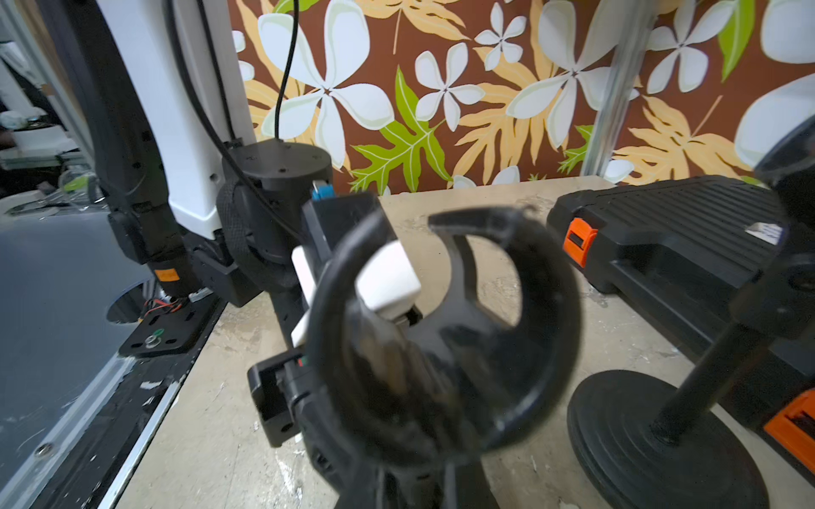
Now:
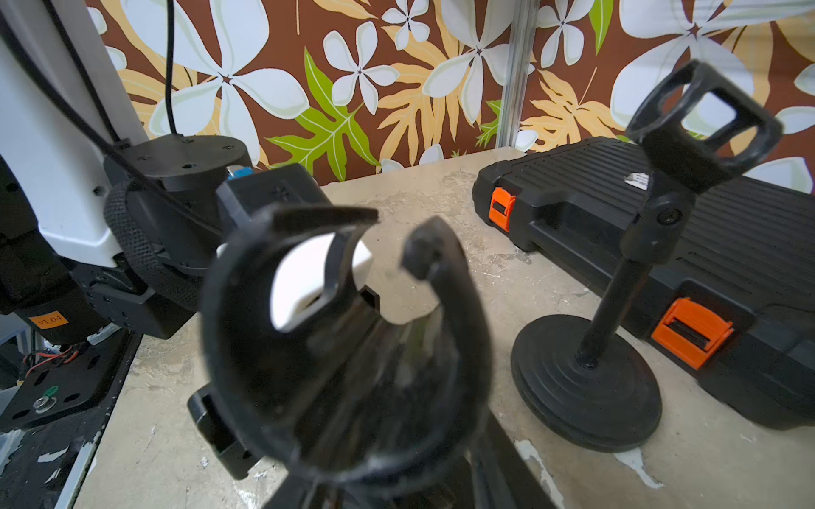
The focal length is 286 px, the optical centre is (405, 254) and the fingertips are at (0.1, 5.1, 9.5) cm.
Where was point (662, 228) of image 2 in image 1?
[796, 294]
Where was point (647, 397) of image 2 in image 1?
[747, 503]
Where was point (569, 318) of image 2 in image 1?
[649, 379]
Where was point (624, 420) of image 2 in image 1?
out of view
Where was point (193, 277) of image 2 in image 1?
[269, 261]
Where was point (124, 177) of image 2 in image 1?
[234, 175]
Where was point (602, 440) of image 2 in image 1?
out of view
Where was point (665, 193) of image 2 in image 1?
[806, 251]
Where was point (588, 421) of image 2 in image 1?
[659, 507]
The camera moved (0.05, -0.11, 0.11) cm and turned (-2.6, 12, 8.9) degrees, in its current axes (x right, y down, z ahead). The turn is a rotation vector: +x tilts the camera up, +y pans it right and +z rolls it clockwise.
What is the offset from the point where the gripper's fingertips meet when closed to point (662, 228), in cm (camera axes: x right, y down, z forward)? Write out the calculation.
Same point in image 1: (796, 294)
Lens distortion: small
Corrected for the turn = (796, 294) rotated by (2.6, -12, -8.9) degrees = (661, 230)
Parallax in y = 230 - 228 = 2 px, too small to triangulate
Depth by eye: about 15.4 cm
Right of the camera = (x - centre x) * depth / focal length = (662 - 405) * 15.4 / 286 = 13.8 cm
Down from the camera = (y - centre y) * depth / focal length = (228 - 254) * 15.4 / 286 = -1.4 cm
From the fingertips = (right, down, depth) - fingertips = (13.8, -1.4, 15.4) - (0.1, 5.1, 9.5) = (13.7, -6.5, 5.9) cm
Would closing now pinch that exact spot? no
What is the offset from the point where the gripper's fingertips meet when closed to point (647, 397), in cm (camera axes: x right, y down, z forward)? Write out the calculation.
Same point in image 1: (747, 503)
Lens distortion: small
Corrected for the turn = (747, 503) rotated by (2.6, -12, -8.9) degrees = (646, 398)
Parallax in x = 646 - 647 = -1 px, too small to triangulate
Depth by eye: about 21.6 cm
Right of the camera: about 18.3 cm
Down from the camera: about 10.1 cm
From the fingertips = (right, down, depth) - fingertips = (18.3, 10.1, 21.6) - (0.1, 5.1, 9.5) = (18.2, 5.0, 12.1) cm
Would closing now pinch that exact spot? no
